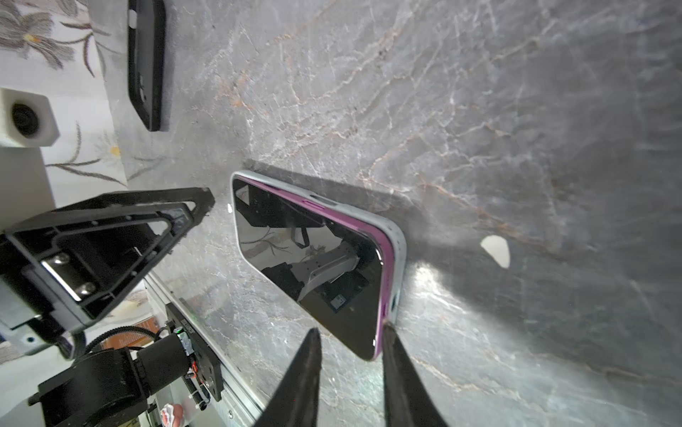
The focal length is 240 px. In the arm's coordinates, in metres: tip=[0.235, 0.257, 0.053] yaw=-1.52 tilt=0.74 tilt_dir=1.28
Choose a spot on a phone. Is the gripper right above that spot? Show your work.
Phone: pixel (330, 251)
Going straight down, the gripper lands at: (386, 305)
Offset right in the picture ~ -0.032 m
Offset up in the picture ~ 0.019 m
Picture right, in the arm's axes = (cos(yaw), sin(yaw)) = (cos(-1.52), sin(-1.52)) = (0.051, -0.999)
Picture up, in the arm's axes = (-sin(yaw), cos(yaw)) = (0.999, 0.051)
Move = offset right * picture right + offset up * picture up = -0.032 * (0.051, -0.999) + 0.019 * (0.999, 0.051) = (0.017, 0.033) m
New position = tip + move = (0.235, 0.257) + (0.017, 0.033) = (0.252, 0.290) m
Length of the move = sqrt(0.017**2 + 0.033**2) = 0.037 m
Lined up (within 0.02 m)? 0.037 >= 0.02, so no
